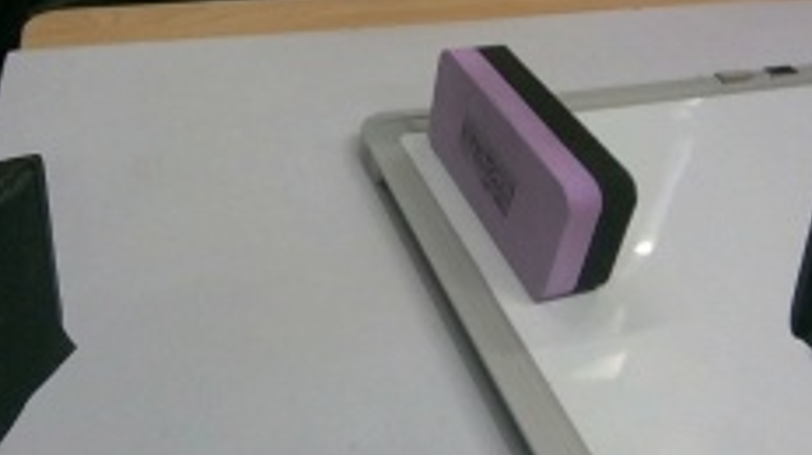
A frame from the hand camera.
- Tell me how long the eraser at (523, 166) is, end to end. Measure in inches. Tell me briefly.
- The actual length of the eraser at (523, 166) is close to 4.3 inches.
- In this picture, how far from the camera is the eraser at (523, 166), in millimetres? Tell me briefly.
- Measured from the camera, the eraser at (523, 166) is 271 millimetres away.
